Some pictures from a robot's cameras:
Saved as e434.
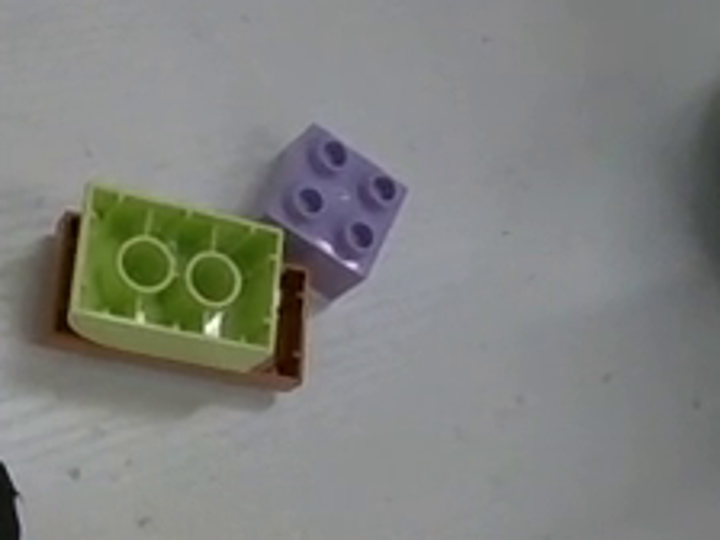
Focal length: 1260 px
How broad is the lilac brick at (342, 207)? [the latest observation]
around 3.4 cm
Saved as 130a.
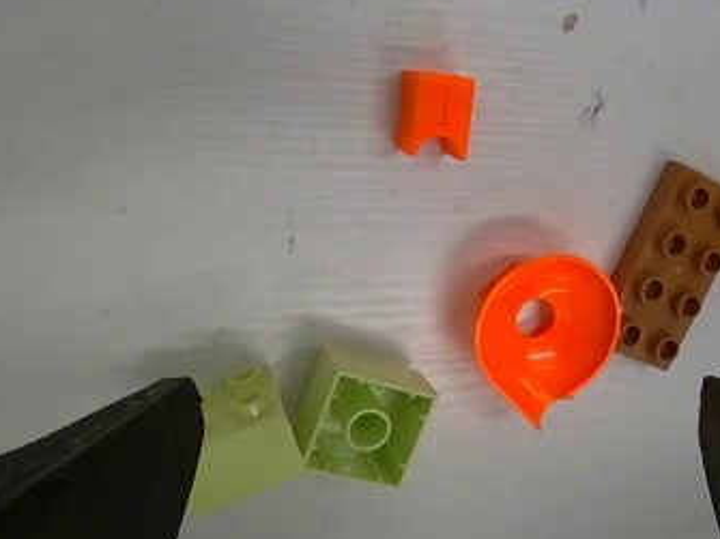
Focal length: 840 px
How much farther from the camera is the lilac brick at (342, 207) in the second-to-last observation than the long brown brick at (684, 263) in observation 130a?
5.5 cm
